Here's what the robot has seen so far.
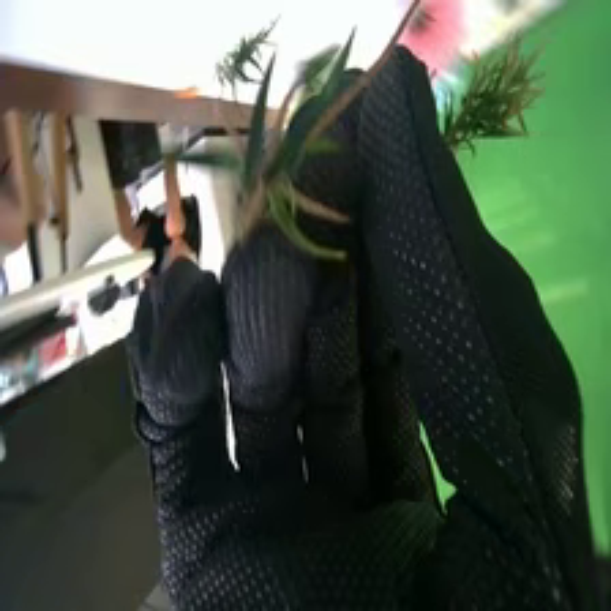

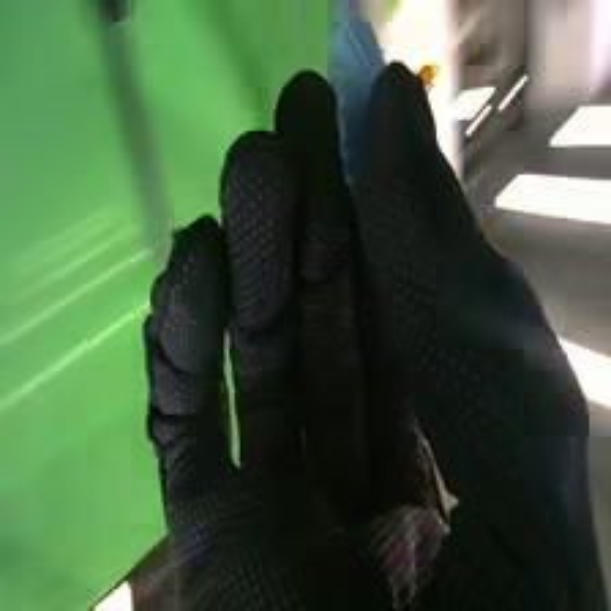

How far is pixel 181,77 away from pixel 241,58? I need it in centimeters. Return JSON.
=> {"result_cm": 24.1}
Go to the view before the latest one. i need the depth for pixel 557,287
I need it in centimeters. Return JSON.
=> {"result_cm": 106.4}
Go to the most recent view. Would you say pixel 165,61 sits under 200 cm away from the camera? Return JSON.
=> {"result": true}
